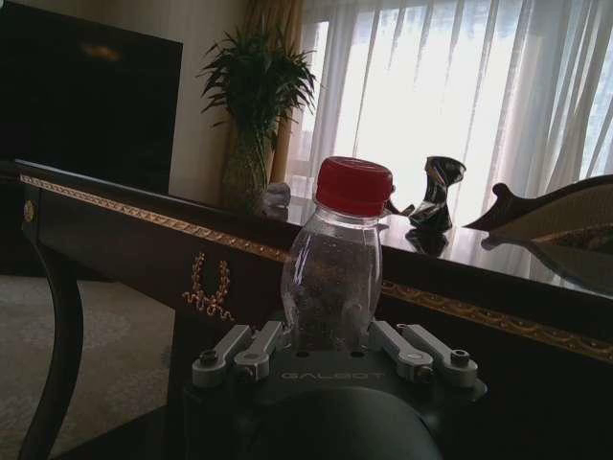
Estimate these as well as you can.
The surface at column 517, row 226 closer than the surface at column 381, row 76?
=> Yes
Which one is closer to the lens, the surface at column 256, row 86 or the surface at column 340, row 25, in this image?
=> The surface at column 256, row 86
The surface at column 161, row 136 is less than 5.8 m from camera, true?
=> Yes
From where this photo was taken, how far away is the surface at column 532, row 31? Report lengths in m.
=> About 2.16 m
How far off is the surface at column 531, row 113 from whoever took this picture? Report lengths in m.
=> About 2.18 m
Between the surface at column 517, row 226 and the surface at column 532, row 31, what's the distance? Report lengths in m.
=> About 1.29 m
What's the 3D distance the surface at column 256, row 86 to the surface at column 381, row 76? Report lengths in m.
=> About 0.96 m
